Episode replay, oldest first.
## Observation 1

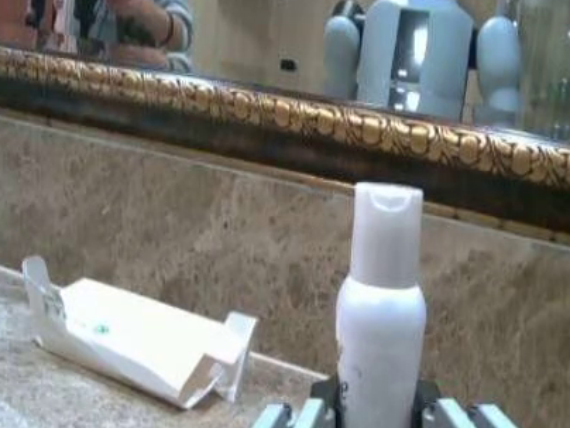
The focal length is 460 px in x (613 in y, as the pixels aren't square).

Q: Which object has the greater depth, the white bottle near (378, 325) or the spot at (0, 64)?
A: The spot at (0, 64), it's more distant.
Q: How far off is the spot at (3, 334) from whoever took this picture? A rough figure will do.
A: It's 40 cm away.
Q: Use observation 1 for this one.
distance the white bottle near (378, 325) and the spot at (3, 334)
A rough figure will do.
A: Close to 35 cm.
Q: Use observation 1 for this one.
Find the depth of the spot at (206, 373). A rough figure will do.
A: 33 cm from the camera.
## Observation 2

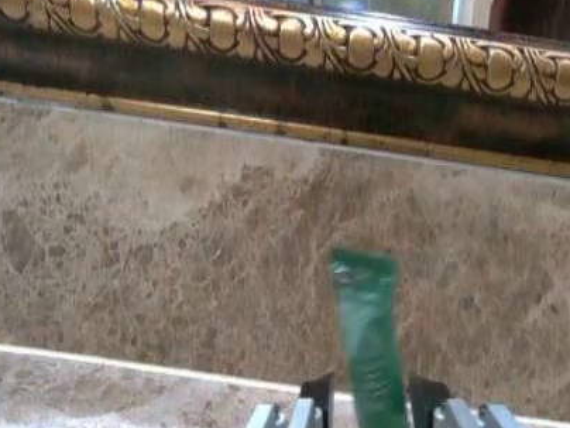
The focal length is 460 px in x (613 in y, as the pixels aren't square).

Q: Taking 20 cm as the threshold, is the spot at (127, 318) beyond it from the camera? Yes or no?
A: yes
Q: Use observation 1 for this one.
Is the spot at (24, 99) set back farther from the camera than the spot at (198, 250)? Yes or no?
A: yes
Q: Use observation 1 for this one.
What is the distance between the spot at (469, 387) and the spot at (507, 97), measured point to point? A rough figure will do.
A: Roughly 90 cm.
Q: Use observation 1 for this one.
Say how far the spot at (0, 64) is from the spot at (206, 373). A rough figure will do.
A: Around 35 cm, point to point.
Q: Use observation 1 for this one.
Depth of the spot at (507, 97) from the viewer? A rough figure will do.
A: The spot at (507, 97) sits about 109 cm away.
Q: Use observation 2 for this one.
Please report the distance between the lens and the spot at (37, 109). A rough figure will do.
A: About 31 cm.
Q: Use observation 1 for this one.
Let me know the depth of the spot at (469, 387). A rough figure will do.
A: Its depth is about 35 cm.
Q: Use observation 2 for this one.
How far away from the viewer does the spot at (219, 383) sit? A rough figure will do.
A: Roughly 30 cm.
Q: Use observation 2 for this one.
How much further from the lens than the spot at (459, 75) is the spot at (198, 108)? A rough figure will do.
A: It's 4 cm deeper.
